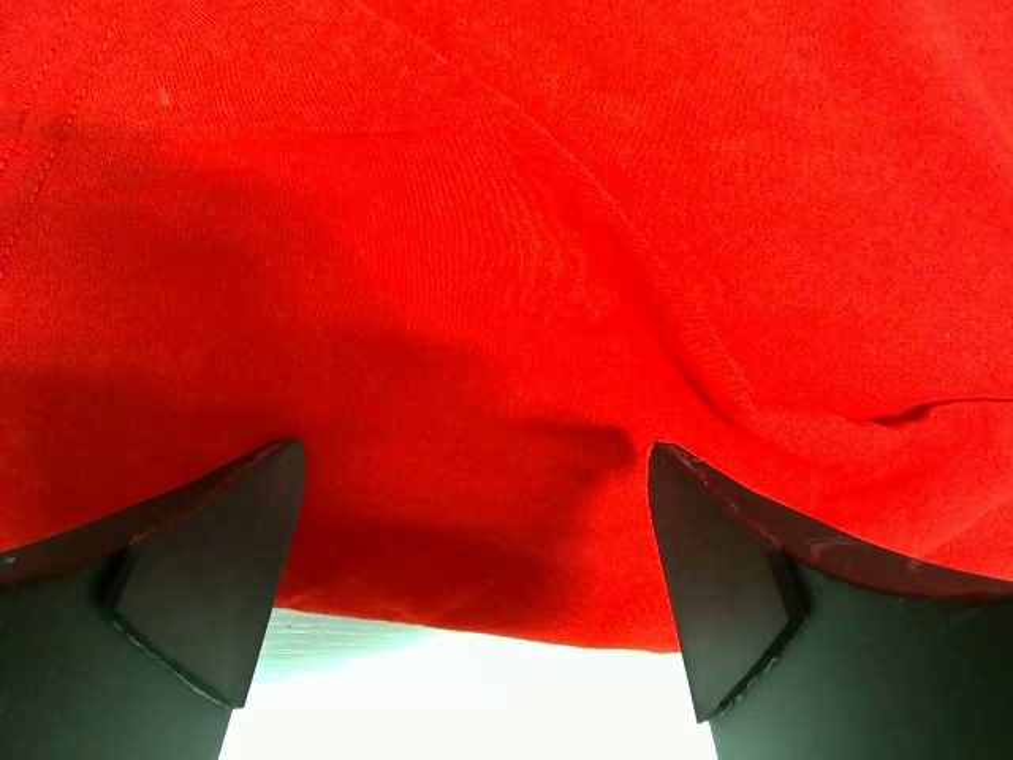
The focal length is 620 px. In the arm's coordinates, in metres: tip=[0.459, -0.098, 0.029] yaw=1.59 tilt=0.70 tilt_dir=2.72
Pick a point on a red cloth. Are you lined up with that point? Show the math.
Red cloth: at (477, 246)
Where the gripper would land if lowered straight down: (458, 439)
Error right in the picture: about 0.005 m
Error up in the picture: about 0.049 m
Picture right, in the arm's axes = (cos(yaw), sin(yaw)) = (cos(1.59), sin(1.59)) = (-0.019, 1.000)
Picture up, in the arm's axes = (-sin(yaw), cos(yaw)) = (-1.000, -0.019)
Move = error right * picture right + error up * picture up = 0.005 * (-0.019, 1.000) + 0.049 * (-1.000, -0.019) = (-0.049, 0.004) m
Goal = tip + move = (0.459, -0.098) + (-0.049, 0.004) = (0.410, -0.094) m
Length of the move = sqrt((-0.049)^2 + 0.004^2) = 0.049 m
Lined up (within 0.02 m)? 0.049 >= 0.02, so no
